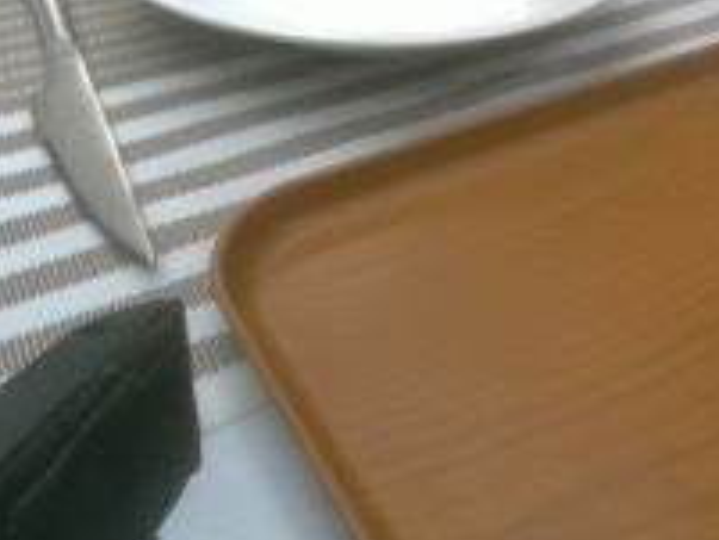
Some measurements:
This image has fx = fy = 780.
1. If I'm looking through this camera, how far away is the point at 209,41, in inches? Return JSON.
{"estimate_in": 12.0}
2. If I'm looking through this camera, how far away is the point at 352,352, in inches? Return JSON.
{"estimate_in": 7.5}
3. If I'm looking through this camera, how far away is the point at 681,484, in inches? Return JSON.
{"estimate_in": 6.3}
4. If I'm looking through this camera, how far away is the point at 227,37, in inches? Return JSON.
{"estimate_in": 12.0}
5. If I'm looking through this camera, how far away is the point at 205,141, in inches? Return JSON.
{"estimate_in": 10.1}
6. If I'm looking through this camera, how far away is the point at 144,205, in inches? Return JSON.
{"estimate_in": 9.3}
